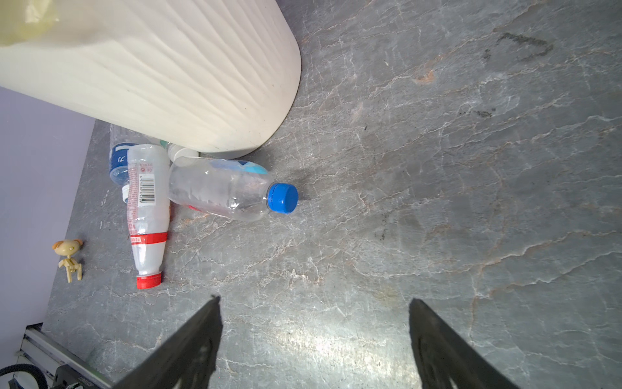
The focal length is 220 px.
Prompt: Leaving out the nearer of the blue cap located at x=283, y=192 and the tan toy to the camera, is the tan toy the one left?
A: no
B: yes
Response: B

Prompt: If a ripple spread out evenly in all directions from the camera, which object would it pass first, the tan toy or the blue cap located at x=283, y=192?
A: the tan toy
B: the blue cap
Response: B

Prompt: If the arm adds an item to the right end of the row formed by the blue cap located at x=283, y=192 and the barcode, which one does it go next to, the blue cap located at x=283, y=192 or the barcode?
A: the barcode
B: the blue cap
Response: B

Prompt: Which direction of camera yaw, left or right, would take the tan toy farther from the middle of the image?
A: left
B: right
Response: B

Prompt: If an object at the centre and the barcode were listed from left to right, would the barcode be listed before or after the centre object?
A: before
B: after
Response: A

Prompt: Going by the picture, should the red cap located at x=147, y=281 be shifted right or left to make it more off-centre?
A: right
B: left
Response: B

